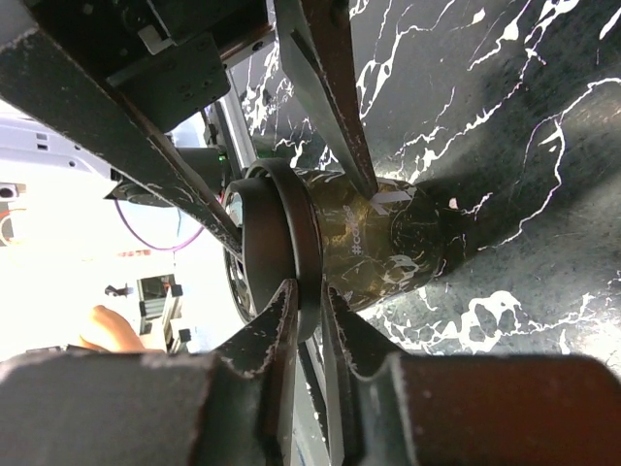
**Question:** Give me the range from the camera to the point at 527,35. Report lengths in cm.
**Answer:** Approximately 16 centimetres

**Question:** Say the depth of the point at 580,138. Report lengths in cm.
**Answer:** Approximately 15 centimetres

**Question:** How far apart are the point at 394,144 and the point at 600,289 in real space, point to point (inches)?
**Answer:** Approximately 5 inches

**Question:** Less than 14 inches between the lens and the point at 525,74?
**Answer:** Yes

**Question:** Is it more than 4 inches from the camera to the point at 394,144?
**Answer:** Yes

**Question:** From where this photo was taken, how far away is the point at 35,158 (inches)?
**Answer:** Approximately 13 inches

